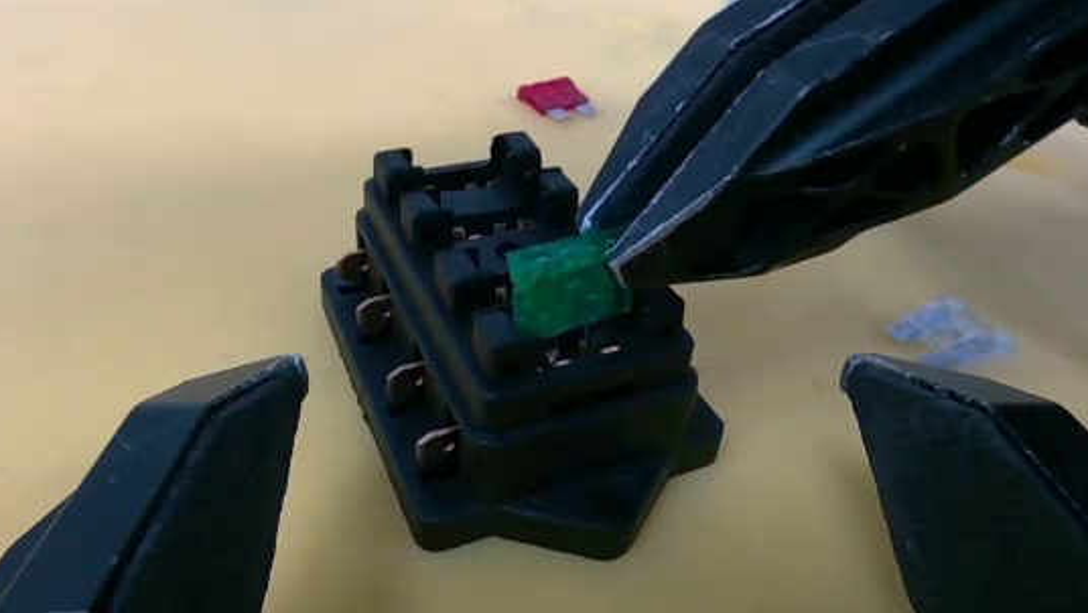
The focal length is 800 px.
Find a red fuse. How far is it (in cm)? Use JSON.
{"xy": [555, 98], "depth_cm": 23.8}
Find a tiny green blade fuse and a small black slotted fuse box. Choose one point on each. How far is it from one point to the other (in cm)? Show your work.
Tiny green blade fuse: at (565, 285), depth ≈ 10.3 cm
Small black slotted fuse box: at (536, 441), depth ≈ 11.0 cm
Offset in the image plane ≈ 2.2 cm
Depth offset = 11.0 - 10.3 = 0.7 cm
Total distance = √(offset in the image plane² + depth offset²) = √(2.2² + 0.7²) = 2.3 cm
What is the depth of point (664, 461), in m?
0.12
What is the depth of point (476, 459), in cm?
11.0
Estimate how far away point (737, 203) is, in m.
0.09
